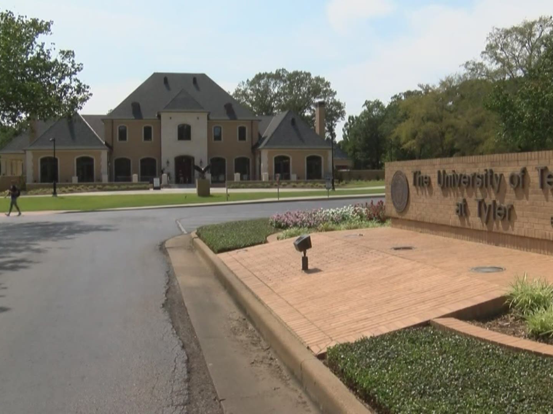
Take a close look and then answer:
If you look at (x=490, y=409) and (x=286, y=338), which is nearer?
(x=490, y=409)

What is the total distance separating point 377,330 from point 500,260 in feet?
12.8

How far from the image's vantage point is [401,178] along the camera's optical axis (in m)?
15.8

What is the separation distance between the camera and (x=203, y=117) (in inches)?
2731

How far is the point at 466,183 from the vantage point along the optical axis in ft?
41.9

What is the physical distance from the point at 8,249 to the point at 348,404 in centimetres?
1565

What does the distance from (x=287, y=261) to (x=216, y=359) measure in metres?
5.13

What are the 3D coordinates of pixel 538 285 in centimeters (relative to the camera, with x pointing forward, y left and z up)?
(746, -285, -85)

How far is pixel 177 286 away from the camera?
12.4 m

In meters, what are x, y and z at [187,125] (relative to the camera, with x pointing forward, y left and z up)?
(69.13, 8.72, 8.06)

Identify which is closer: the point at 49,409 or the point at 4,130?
the point at 49,409

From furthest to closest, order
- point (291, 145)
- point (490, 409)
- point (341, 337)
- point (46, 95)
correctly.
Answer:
point (291, 145)
point (46, 95)
point (341, 337)
point (490, 409)

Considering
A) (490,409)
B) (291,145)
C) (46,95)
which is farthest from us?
(291,145)

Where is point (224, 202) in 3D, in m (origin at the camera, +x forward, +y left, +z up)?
(42.45, 3.14, 0.29)

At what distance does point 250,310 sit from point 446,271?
8.81ft

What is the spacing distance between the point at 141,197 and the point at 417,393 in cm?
4534

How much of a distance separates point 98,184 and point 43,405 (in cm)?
6014

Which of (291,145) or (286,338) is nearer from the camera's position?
(286,338)

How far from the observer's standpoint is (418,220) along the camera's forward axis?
585 inches

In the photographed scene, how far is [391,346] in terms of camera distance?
6.27 meters

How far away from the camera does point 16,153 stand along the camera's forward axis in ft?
259

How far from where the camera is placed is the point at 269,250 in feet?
47.2

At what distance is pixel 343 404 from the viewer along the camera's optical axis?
5259 mm
